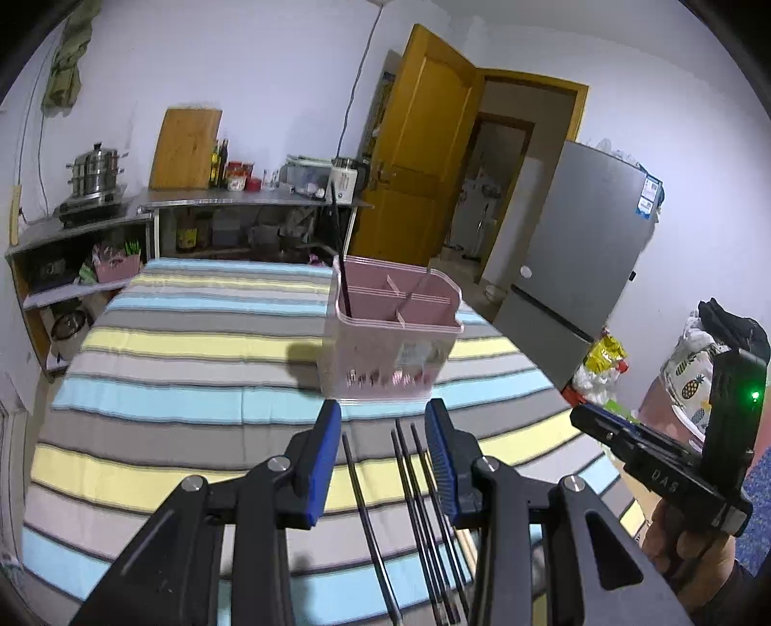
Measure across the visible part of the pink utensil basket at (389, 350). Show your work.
Physical span: about 17.2 cm
Edge pixels: (380, 400), (403, 264)
Span in pixels = sqrt((403 - 380)^2 + (400 - 264)^2) = 138 px
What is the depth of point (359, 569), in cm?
18.1
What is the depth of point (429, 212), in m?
2.022
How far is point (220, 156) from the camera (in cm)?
117.0
